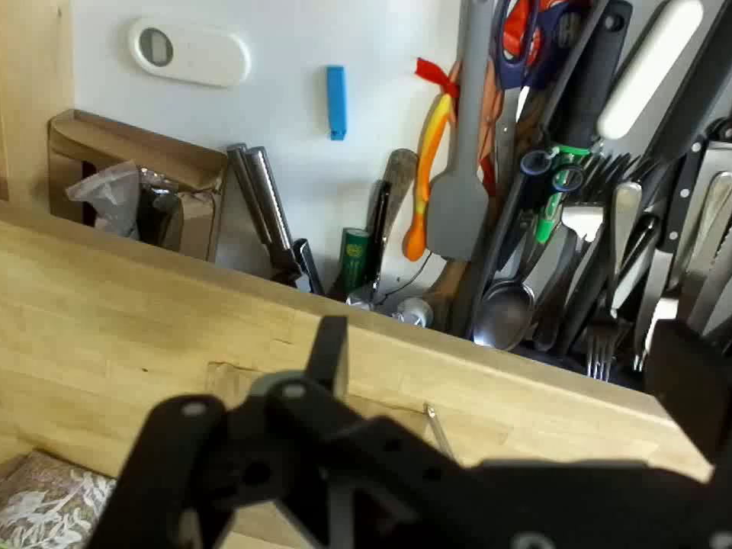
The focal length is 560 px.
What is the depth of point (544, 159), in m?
0.445
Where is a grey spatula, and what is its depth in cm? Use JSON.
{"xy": [458, 218], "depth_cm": 51.8}
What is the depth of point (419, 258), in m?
0.561
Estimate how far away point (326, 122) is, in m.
0.500
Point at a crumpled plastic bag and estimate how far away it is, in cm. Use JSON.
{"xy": [107, 198], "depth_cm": 47.9}
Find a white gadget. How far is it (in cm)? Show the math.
Pixel: (191, 54)
Endpoints: (128, 42), (251, 65)
Span in the image = sqrt((251 - 128)^2 + (65 - 42)^2) = 125 px
True span: about 10.7 cm
Distance = focal length * true span / span in the image = 560 * 10.7 / 125 = 47.9 cm
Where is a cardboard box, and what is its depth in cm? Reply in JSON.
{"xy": [133, 142], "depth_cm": 52.1}
